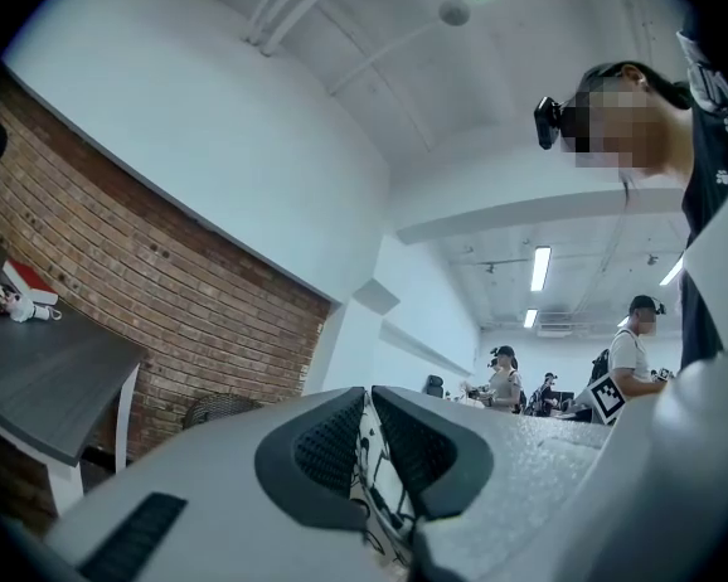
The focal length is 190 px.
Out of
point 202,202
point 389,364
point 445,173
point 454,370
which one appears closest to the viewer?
point 202,202

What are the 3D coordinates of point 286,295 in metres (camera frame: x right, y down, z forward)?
(-0.508, 0.029, 1.201)

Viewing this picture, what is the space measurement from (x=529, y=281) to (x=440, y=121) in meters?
3.203

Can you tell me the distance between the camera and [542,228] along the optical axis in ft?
6.463

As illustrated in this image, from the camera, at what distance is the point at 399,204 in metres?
1.681

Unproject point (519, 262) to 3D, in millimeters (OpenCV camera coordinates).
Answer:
(2609, -477, 2636)

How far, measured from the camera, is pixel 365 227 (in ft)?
5.222

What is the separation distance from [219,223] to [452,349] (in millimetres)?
3553

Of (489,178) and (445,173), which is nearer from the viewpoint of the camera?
(489,178)

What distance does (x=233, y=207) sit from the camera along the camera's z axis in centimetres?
83.3

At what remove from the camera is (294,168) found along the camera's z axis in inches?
42.96

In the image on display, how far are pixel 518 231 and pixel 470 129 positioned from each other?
5.112ft

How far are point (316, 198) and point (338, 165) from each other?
42.7 cm

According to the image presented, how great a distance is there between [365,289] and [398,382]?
4.990 feet

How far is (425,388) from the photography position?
2755 millimetres

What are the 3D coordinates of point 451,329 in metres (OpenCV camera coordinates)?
(1.521, 0.673, 3.095)

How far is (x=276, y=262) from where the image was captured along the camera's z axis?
101.8 cm

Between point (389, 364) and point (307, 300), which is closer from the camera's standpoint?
point (307, 300)

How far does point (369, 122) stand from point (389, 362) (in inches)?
103.76

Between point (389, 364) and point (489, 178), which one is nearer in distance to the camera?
point (489, 178)

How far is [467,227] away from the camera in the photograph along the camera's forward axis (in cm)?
128.1

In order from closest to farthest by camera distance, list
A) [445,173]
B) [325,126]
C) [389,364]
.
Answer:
[325,126] < [445,173] < [389,364]

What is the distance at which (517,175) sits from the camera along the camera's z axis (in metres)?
1.002
